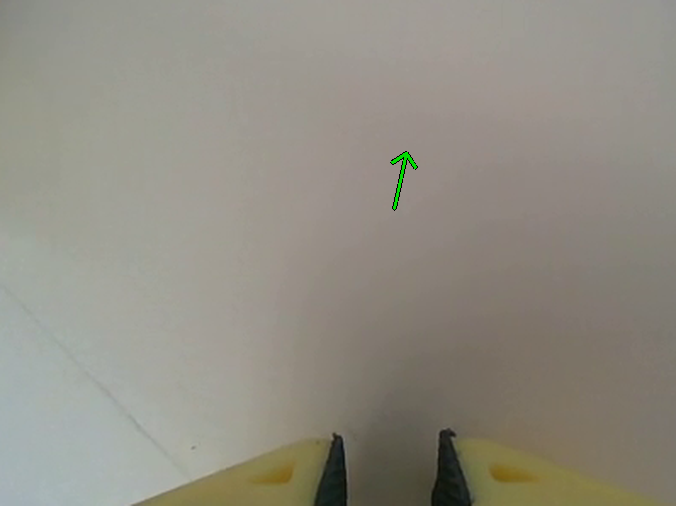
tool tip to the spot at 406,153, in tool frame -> Right 4 mm, up 24 mm and forward 64 mm
